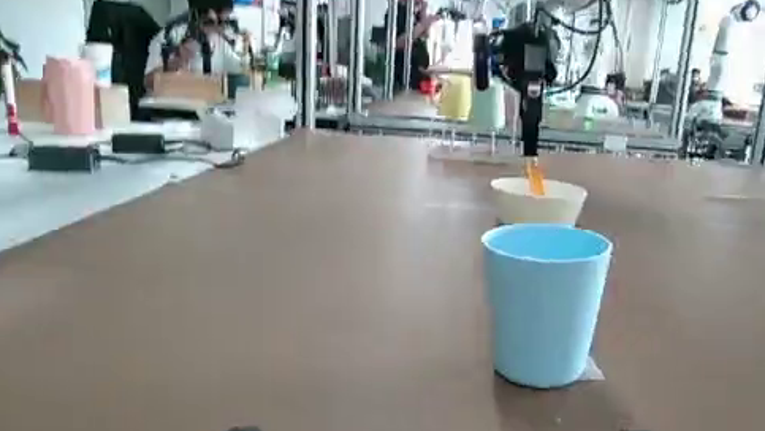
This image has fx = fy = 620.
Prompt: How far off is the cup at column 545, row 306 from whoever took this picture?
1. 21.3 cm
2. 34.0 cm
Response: 2

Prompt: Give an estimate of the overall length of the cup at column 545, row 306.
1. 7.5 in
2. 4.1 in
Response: 2

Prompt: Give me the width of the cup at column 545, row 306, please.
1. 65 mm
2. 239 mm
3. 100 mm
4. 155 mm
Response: 1

